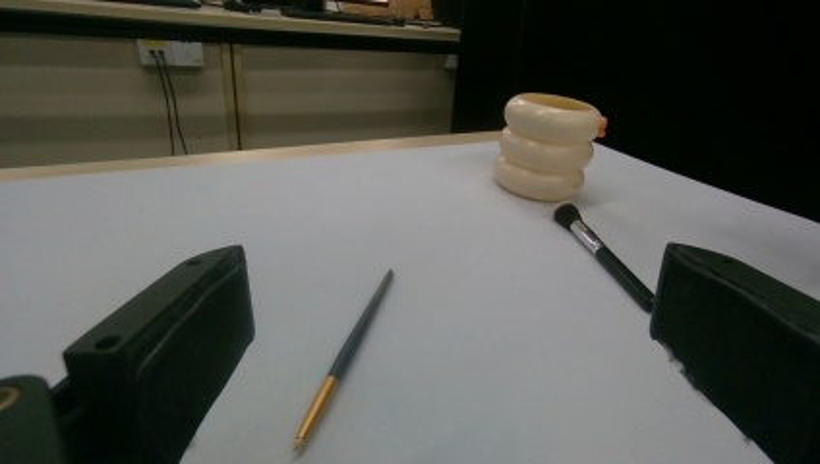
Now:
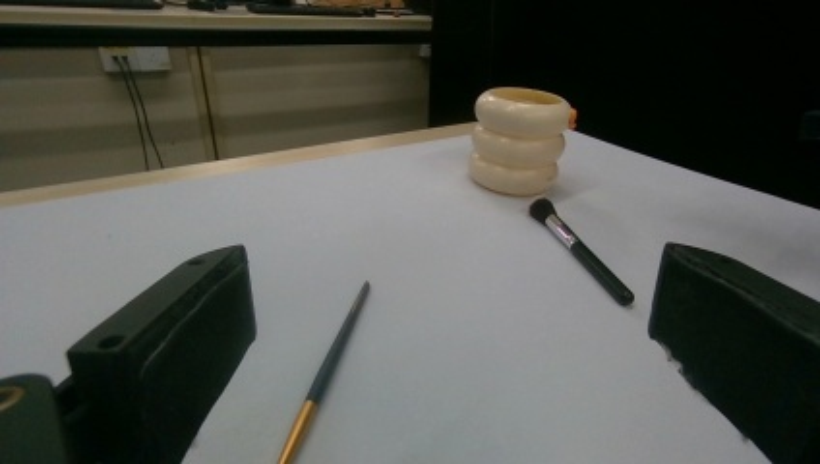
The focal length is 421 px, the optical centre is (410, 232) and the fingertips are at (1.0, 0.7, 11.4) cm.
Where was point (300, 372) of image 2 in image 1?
[318, 354]
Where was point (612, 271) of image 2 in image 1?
[637, 277]
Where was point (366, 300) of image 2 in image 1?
[389, 287]
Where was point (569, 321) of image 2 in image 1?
[592, 323]
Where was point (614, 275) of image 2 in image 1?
[639, 281]
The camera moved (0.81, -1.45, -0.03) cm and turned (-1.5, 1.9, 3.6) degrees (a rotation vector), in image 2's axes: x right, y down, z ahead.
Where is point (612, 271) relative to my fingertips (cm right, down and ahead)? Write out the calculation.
Match in image 1: (637, 277)
Lens distortion: small
Corrected for the turn = (637, 277) rotated by (1.5, -1.9, -3.6) degrees = (621, 252)
Shift in y = 252 − 271 = -19 px
Pixels from centre = 252 − 232 = 20 px
Depth = (focal length × move down − pixels from centre × move ahead) ÷ shift = (421 × (-1.45) − 20 × (-0.03)) ÷ (-19) = (-610.45 − (-0.6)) ÷ (-19) = -609.85 ÷ (-19) = 32.1 cm
Right of the camera = (x − centre x) × depth ÷ focal length = (612 − 410) × 32.1 ÷ 421 = 15.4 cm
Down from the camera = (y − centre y) × depth ÷ focal length = (271 − 232) × 32.1 ÷ 421 = 3.0 cm
Offset = (right, down, depth) − fingertips = (15.4, 3.0, 32.1) − (1.0, 0.7, 11.4) = (14.4, 2.3, 20.7) cm
Is that point where the fingertips would close? no
